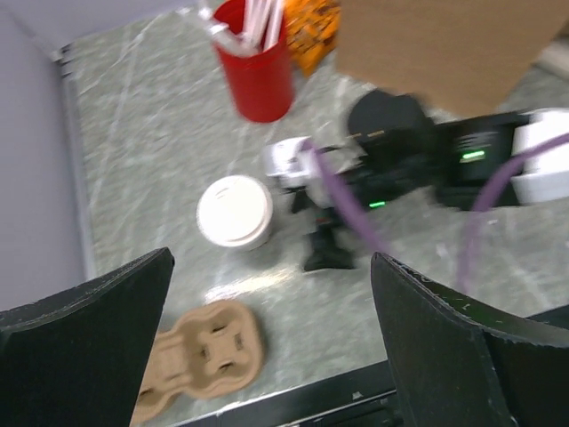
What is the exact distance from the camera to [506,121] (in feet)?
0.97

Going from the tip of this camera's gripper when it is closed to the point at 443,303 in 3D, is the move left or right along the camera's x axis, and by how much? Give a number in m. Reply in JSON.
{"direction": "right", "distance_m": 0.047}

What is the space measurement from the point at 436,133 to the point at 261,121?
32.8cm

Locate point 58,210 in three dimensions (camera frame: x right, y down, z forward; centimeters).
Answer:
(-35.1, -0.8, 53.8)

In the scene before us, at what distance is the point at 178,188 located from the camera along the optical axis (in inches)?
21.99

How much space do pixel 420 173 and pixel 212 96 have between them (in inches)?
16.06

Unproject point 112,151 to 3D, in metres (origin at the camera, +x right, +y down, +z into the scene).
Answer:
(-0.291, -0.109, 0.589)

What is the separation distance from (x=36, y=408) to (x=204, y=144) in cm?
53.6

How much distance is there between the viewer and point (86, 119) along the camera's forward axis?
2.012 feet

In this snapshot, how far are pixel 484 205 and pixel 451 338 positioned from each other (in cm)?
26.8

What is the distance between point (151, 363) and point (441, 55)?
0.56m

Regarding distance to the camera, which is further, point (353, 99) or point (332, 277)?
point (353, 99)

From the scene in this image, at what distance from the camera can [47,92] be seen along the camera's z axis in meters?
0.62

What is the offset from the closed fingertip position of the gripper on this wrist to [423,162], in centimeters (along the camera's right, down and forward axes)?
(13.3, -6.6, 16.5)

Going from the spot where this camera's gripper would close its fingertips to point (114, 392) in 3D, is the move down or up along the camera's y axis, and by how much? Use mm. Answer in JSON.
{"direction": "down", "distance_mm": 34}

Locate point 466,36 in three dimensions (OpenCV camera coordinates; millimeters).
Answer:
(231, -227, 434)

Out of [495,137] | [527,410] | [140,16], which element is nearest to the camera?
[527,410]

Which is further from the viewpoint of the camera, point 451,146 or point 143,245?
point 143,245

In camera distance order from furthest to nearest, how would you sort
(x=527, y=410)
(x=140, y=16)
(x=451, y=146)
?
1. (x=140, y=16)
2. (x=451, y=146)
3. (x=527, y=410)

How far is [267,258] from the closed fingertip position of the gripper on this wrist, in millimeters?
367

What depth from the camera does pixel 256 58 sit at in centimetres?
44.3

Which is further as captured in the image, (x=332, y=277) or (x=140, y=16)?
(x=140, y=16)

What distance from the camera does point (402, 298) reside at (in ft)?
0.36

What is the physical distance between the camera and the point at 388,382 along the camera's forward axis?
456mm

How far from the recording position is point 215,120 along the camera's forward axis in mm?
591

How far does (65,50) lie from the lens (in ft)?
2.20

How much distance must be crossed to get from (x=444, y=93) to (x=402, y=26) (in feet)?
0.43
